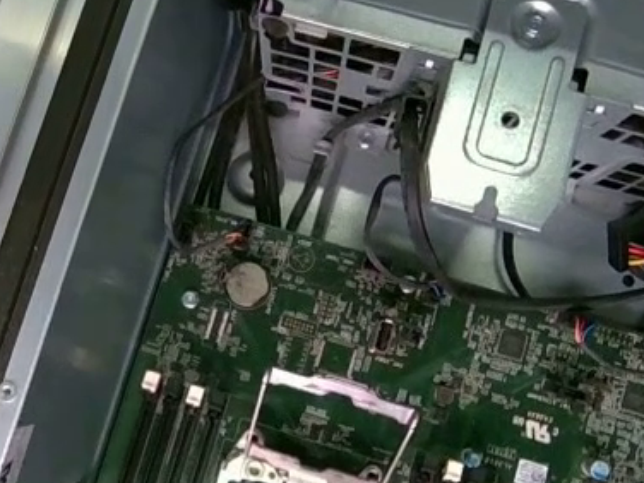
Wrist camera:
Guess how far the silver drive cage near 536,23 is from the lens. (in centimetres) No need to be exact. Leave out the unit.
25
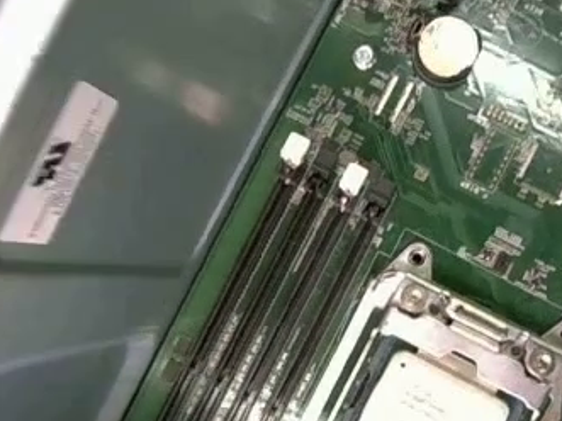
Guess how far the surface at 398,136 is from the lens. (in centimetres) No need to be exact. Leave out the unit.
22
